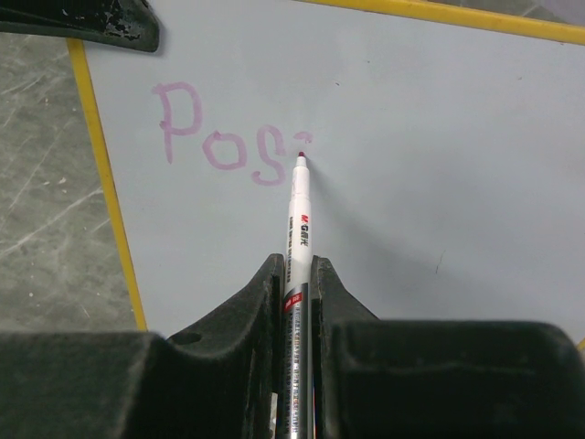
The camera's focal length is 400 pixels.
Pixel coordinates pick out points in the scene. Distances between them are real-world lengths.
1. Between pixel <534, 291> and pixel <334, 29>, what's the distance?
22.1 centimetres
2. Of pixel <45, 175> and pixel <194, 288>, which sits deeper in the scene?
pixel <45, 175>
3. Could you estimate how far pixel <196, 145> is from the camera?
19.1 centimetres
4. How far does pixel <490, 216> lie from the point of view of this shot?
21.7 centimetres
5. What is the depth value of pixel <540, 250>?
23.5 centimetres
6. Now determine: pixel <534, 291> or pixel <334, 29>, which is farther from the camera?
pixel <534, 291>
